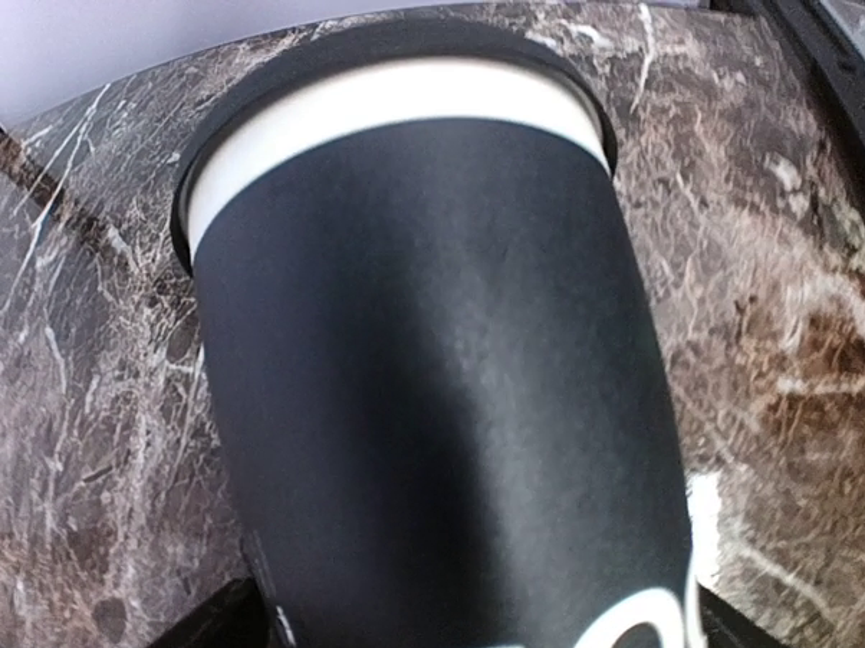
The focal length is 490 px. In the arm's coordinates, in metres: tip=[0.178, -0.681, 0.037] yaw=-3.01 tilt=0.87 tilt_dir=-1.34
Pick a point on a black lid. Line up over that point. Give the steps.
Black lid: at (371, 43)
Going straight down, the gripper lands at: (459, 608)
Gap right in the picture ≈ -0.003 m
Gap up in the picture ≈ 0.079 m
Picture right, in the arm's axes = (cos(yaw), sin(yaw)) = (cos(-3.01), sin(-3.01)) = (-0.991, -0.131)
Picture up, in the arm's axes = (-sin(yaw), cos(yaw)) = (0.131, -0.991)
Move = gap right × picture right + gap up × picture up = -0.003 × (-0.991, -0.131) + 0.079 × (0.131, -0.991) = (0.013, -0.078) m
New position = tip + move = (0.178, -0.681) + (0.013, -0.078) = (0.191, -0.759) m
Distance to move = √(0.013² + (-0.078)²) = 0.079 m
Lined up to begin with (within 0.02 m)? 0.079 ≥ 0.02, so no
